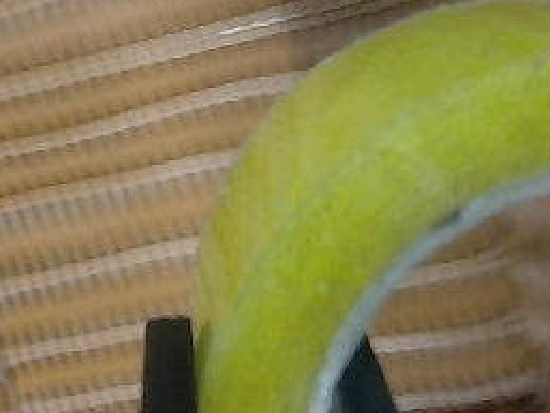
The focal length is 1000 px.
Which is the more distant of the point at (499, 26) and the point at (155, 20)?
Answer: I'd go with the point at (155, 20).
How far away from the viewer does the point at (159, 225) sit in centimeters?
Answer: About 31.1 centimetres from the camera.
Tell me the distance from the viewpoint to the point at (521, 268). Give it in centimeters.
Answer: Around 29.4 centimetres.
